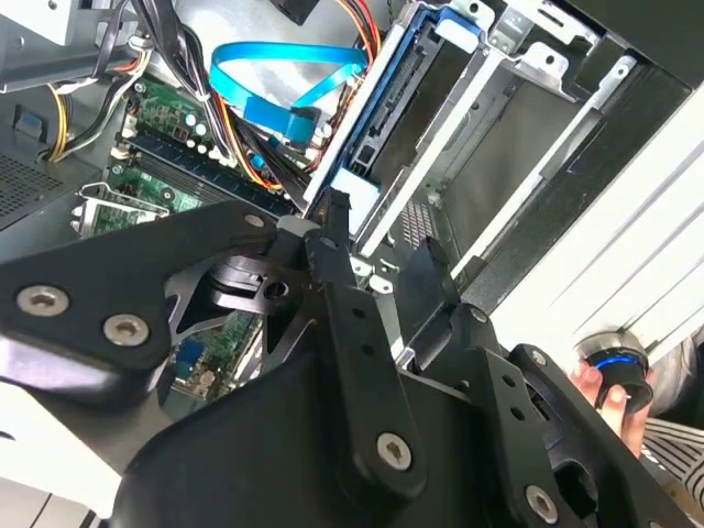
Query: Can you see whether pixel column 571, row 174 or pixel column 200, row 25 is farther from the camera?
Result: pixel column 200, row 25
Query: Along the optical axis, what's the offset from pixel column 628, row 26 to pixel column 162, row 185? In centimeters, please. Leave out the unit.
Result: 21.2
Query: is pixel column 435, row 79 more distant from the lens than pixel column 354, row 395
Return a boolean.
Result: true
